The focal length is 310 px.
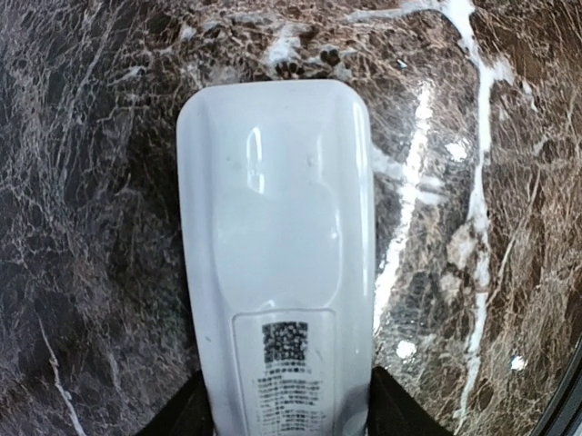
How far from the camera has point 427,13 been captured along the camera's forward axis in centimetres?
8.2

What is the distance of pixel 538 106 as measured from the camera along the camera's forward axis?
0.280ft

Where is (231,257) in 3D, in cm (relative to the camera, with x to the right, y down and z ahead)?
(-1.2, 0.9, 7.0)

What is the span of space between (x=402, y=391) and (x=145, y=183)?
96 mm

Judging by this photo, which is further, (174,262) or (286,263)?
(174,262)

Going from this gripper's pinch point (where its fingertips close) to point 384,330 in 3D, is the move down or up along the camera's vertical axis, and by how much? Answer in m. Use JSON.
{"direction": "up", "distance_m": 0.018}

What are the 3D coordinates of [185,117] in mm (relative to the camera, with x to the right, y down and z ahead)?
(-24, -25, 71)

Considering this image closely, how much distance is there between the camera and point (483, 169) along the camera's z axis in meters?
0.09

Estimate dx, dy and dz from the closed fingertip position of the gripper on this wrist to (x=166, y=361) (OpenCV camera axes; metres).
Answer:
(-0.043, -0.005, 0.002)

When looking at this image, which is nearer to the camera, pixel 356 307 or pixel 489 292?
pixel 356 307

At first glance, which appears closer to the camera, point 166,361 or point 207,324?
point 207,324

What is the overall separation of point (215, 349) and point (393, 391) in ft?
0.16

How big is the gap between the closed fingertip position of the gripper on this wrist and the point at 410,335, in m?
0.04

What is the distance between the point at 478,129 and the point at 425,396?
98 millimetres

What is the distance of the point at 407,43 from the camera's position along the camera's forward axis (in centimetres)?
8.4

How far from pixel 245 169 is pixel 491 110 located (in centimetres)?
8.6

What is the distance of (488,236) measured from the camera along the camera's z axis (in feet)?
0.30

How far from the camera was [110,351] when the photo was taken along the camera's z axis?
0.311 ft

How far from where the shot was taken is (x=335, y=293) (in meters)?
0.07

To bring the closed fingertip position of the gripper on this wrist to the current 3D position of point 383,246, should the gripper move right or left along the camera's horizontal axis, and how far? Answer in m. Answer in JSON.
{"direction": "right", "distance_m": 0.028}

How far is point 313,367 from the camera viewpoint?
7.1cm

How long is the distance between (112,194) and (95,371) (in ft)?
0.23

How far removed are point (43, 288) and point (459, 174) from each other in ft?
0.50

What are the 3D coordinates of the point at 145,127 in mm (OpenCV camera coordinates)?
(-42, -28, 86)

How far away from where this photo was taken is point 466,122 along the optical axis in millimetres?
86
